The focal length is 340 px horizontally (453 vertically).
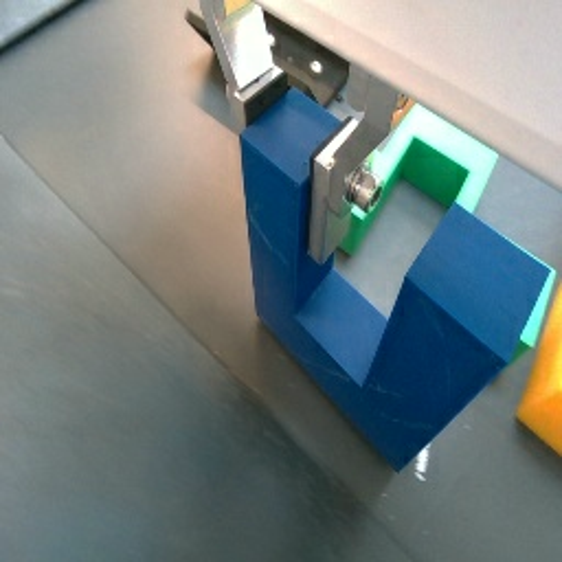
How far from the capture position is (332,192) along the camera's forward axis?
4.49 inches

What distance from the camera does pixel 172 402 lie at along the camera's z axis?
15.0 centimetres

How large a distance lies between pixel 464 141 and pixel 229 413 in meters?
0.204

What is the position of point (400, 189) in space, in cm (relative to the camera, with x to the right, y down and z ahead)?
(9.3, -5.1, 25.3)

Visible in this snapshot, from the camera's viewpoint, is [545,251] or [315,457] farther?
[545,251]

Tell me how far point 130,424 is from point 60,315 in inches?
2.22

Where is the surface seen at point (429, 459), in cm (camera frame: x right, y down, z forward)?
(8.1, 7.1, 17.9)

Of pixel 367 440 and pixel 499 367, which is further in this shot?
pixel 367 440

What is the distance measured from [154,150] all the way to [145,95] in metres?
0.053

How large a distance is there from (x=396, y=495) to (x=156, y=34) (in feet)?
1.160

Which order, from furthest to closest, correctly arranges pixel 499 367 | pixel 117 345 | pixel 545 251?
1. pixel 545 251
2. pixel 117 345
3. pixel 499 367

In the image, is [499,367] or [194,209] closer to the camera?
[499,367]

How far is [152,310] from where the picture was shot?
0.194 meters

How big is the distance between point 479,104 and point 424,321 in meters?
0.052

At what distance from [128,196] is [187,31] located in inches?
6.37

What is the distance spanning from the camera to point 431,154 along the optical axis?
233 millimetres

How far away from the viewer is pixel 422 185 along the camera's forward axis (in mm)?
250

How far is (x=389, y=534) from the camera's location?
0.165 m

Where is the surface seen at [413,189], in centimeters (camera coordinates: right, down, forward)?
(10.3, -5.1, 25.3)

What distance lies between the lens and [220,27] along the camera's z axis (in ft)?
0.377

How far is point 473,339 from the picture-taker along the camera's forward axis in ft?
0.300

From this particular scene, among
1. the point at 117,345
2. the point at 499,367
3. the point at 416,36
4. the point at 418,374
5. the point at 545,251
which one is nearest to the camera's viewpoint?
the point at 416,36

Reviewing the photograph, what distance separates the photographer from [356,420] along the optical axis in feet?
0.571
